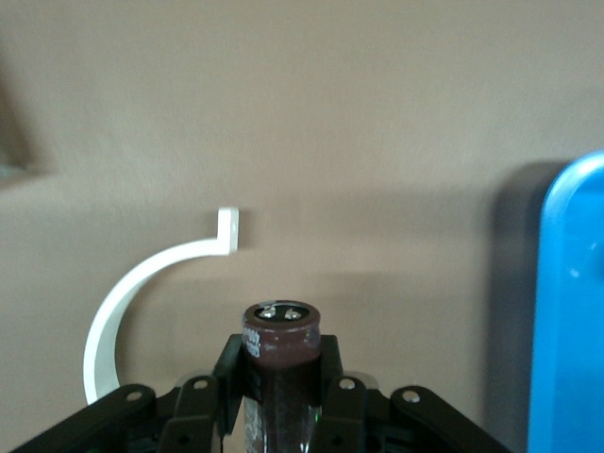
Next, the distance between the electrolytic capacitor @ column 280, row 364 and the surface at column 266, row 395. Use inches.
0.5
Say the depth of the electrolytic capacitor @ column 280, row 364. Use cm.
13.0
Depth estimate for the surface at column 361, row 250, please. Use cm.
23.6
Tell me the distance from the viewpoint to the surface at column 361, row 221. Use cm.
23.4
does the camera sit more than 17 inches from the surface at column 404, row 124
no
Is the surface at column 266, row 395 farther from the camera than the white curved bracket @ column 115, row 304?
no
